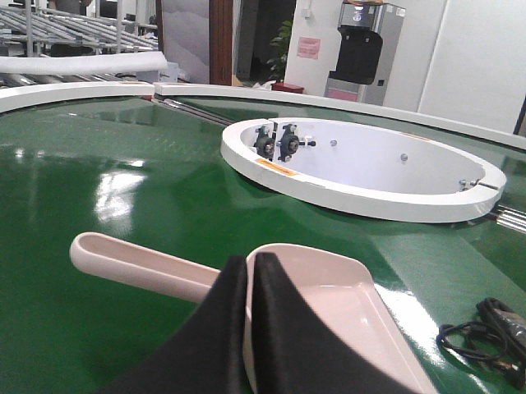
Teleop check — nudging the hand 200 mm forward, would it still be short of the dustpan at [329, 278]?
A: Yes
B: No
A
Check: the dustpan at [329, 278] lies to the left of the end effector?
A: Yes
B: No
B
